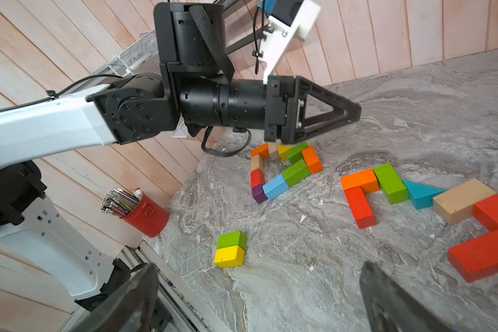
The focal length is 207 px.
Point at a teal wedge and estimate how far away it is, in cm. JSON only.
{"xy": [421, 194], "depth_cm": 31.7}
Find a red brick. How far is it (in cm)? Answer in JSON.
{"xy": [359, 209], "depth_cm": 35.0}
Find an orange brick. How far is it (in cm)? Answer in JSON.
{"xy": [359, 180], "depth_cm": 38.7}
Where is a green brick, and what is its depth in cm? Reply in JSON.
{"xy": [390, 182], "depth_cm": 35.0}
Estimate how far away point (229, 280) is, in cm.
42.4
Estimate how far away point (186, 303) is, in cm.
44.3
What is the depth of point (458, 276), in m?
0.258
